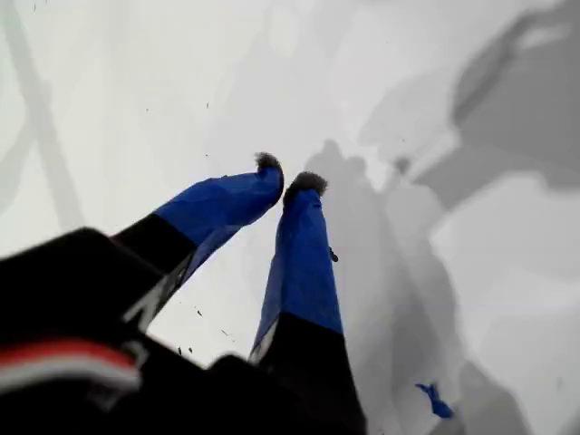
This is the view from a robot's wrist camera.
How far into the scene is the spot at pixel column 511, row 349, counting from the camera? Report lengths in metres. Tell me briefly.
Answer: About 0.157m.
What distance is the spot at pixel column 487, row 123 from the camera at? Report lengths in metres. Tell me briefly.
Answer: Around 0.153m.
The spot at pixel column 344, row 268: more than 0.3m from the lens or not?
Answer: no
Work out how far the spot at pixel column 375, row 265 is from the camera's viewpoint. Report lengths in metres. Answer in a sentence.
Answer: That's 0.179m.
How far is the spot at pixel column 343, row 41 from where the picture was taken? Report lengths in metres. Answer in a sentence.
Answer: Its depth is about 0.177m.
